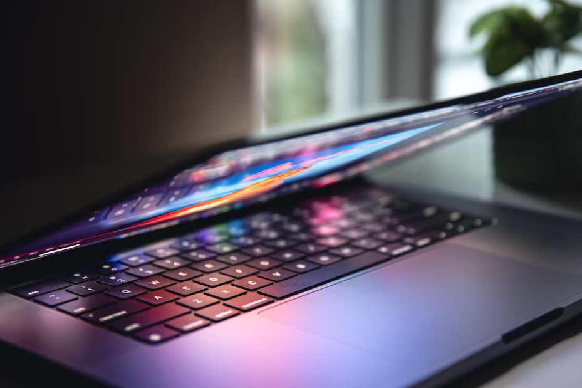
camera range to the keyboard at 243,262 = 69cm.
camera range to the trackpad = 63cm.
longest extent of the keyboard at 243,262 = 29cm.
